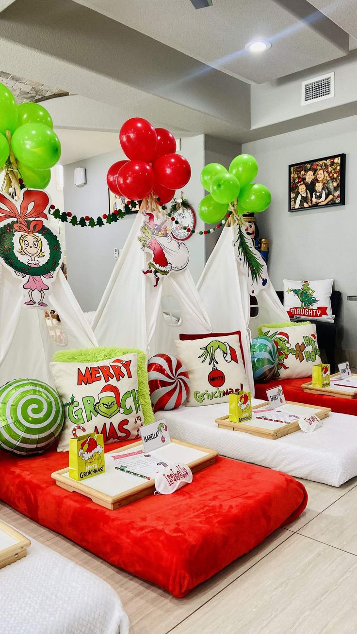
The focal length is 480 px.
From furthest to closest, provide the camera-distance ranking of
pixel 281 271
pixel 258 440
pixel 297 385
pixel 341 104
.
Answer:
pixel 281 271, pixel 341 104, pixel 297 385, pixel 258 440

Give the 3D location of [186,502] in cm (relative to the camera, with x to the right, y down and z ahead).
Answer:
(3, 73, 188)

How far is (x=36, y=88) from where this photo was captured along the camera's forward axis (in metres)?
5.29

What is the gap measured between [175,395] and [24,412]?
1.04 m

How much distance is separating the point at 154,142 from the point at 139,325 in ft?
4.03

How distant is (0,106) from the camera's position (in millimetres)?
2490

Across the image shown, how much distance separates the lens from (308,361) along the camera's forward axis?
13.0 feet

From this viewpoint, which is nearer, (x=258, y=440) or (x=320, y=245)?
(x=258, y=440)

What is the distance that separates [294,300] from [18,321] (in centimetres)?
365

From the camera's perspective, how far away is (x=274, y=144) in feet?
19.7

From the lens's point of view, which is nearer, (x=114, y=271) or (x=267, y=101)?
(x=114, y=271)

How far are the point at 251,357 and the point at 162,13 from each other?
2.66 meters

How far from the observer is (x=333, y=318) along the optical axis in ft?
17.4

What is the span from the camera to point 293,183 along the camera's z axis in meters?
5.88

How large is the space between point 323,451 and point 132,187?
197 centimetres

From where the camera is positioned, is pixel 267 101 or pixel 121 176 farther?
pixel 267 101

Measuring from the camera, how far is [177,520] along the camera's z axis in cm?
174

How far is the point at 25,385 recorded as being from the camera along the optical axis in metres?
2.42

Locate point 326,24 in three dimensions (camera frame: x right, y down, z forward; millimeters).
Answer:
(1216, -2407, 3939)

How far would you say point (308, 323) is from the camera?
4.18 meters

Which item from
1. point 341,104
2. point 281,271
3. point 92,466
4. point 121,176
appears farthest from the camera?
point 281,271

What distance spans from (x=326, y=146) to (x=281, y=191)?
0.76 metres

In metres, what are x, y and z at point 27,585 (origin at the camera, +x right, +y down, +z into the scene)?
(-0.42, 0.75, 1.33)
